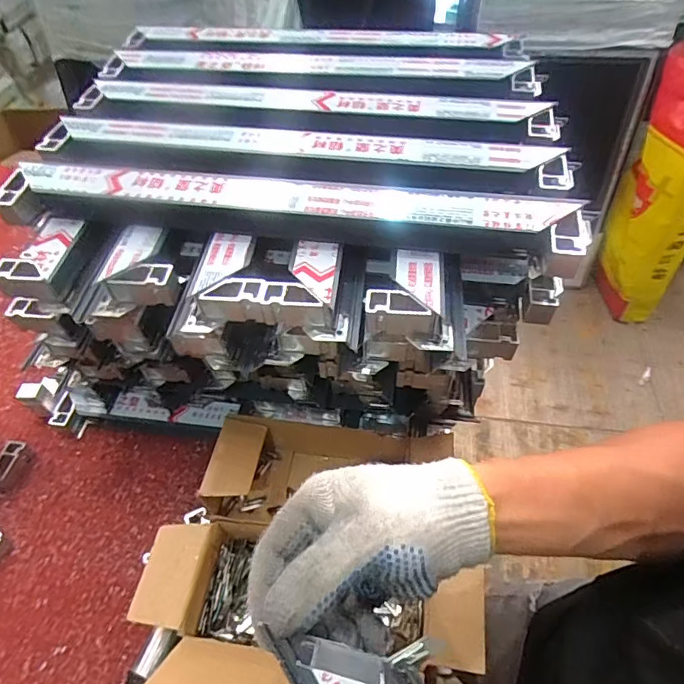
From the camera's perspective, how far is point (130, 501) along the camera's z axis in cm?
54.1

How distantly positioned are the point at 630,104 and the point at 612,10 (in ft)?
0.857

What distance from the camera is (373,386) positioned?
471mm

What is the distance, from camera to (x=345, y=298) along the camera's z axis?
399mm

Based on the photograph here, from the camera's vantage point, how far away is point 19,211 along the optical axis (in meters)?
0.406

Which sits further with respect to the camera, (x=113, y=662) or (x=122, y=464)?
(x=122, y=464)

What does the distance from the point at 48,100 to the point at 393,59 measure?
158.9 cm

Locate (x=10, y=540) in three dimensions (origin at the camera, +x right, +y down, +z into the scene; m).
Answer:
(-0.347, 0.208, 0.512)

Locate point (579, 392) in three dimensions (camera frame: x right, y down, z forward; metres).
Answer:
(0.633, 0.135, 1.302)

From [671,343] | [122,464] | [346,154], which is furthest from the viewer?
[671,343]

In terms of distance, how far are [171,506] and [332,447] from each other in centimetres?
18.9

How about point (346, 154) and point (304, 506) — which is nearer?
point (304, 506)

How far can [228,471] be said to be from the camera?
49.7cm

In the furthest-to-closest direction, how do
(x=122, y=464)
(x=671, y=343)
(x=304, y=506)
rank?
(x=671, y=343) > (x=122, y=464) > (x=304, y=506)

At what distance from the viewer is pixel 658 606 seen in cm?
31.6

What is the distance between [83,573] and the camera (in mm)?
496

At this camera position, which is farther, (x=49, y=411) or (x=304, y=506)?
(x=49, y=411)

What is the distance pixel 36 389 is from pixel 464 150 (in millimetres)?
535

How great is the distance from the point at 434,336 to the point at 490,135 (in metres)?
0.195

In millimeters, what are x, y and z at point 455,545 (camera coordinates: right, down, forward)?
(66, 118, 283)

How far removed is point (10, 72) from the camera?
152.3 centimetres

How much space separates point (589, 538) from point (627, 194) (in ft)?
3.297

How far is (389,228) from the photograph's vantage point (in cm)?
37.8
